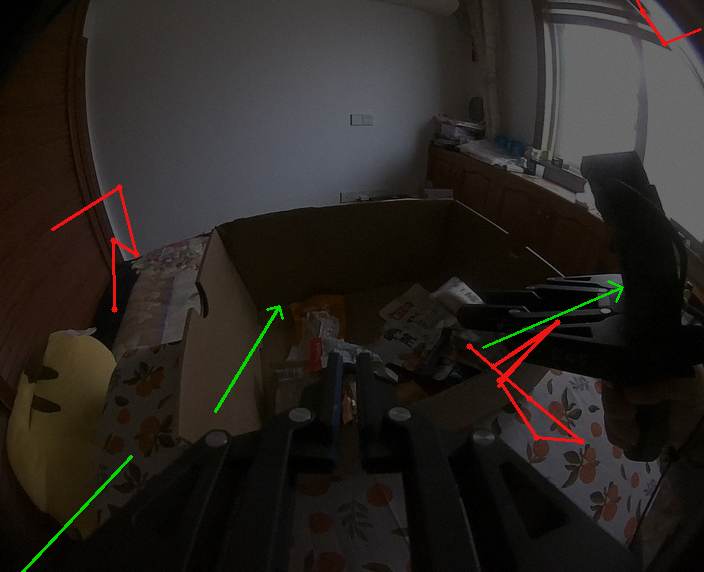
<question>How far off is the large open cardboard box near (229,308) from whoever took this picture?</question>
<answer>Approx. 23.1 centimetres.</answer>
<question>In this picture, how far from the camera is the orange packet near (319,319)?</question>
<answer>Approx. 29.7 centimetres.</answer>
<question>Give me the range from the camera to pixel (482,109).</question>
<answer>Approx. 161.6 centimetres.</answer>
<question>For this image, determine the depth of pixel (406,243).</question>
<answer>Approx. 34.3 centimetres.</answer>
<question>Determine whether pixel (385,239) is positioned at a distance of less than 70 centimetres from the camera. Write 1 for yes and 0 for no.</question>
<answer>1</answer>
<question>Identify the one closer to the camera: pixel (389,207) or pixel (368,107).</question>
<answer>Pixel (389,207).</answer>
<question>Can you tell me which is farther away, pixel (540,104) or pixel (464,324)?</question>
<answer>Pixel (540,104).</answer>
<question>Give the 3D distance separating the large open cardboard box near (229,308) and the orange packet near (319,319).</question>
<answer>Approx. 10.3 centimetres.</answer>
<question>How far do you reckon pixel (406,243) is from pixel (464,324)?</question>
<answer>Approx. 18.1 centimetres.</answer>
